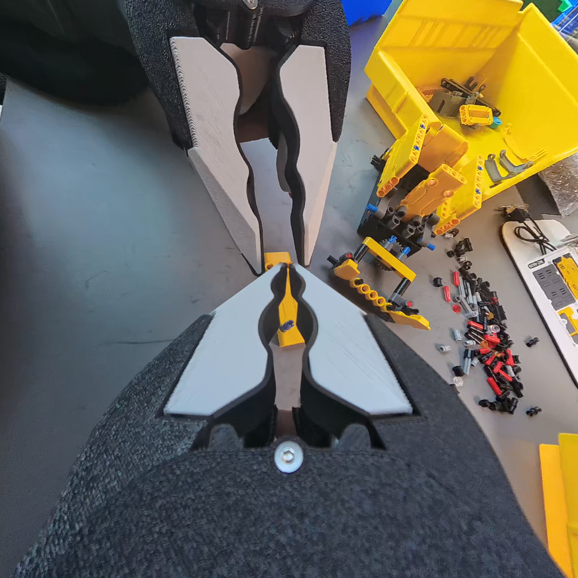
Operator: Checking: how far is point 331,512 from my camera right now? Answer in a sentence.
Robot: The distance between the lens and point 331,512 is 1.7 inches.
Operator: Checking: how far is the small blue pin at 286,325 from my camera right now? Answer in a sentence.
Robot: The distance between the lens and the small blue pin at 286,325 is 7.1 inches.
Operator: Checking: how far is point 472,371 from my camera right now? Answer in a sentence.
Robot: The distance between the lens and point 472,371 is 9.5 inches.
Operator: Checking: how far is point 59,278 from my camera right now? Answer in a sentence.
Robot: The distance between the lens and point 59,278 is 6.2 inches.
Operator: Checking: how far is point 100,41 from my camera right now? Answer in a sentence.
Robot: The distance between the lens and point 100,41 is 7.7 inches.
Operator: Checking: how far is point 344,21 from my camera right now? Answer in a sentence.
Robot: The distance between the lens and point 344,21 is 4.8 inches.
